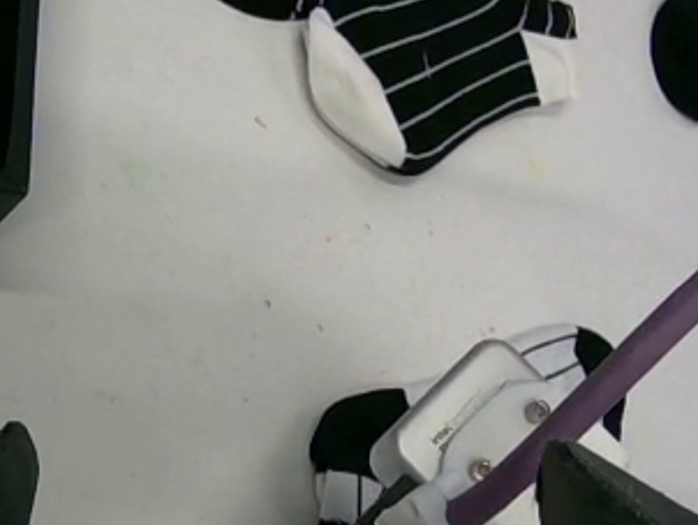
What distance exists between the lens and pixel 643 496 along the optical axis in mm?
113

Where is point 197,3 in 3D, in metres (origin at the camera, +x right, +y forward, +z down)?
(-0.061, 0.373, -0.104)

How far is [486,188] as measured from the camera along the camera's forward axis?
0.45 meters

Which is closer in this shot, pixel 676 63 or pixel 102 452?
pixel 102 452

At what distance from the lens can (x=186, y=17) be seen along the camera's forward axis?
368 millimetres

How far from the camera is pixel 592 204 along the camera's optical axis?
49.6cm

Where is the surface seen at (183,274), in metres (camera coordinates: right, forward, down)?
(-0.062, 0.341, 0.005)

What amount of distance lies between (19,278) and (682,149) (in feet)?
1.35

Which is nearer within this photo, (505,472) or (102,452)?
(505,472)

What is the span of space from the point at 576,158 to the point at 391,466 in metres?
0.33

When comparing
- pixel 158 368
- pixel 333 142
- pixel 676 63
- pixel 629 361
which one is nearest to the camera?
pixel 629 361

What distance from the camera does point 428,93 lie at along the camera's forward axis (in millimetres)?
423

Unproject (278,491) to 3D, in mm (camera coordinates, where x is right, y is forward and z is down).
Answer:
(-27, 343, 88)

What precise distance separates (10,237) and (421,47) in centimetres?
21.1

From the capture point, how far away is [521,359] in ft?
0.70

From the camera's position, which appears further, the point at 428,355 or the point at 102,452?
the point at 428,355

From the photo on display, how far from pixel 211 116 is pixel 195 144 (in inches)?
0.59

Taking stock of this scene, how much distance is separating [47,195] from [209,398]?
0.306ft

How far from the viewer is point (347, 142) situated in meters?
0.40

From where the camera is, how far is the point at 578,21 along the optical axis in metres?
0.52

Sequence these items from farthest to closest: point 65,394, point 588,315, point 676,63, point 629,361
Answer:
point 676,63, point 588,315, point 65,394, point 629,361

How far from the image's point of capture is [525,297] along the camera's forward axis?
0.45m

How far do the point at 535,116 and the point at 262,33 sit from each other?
165mm
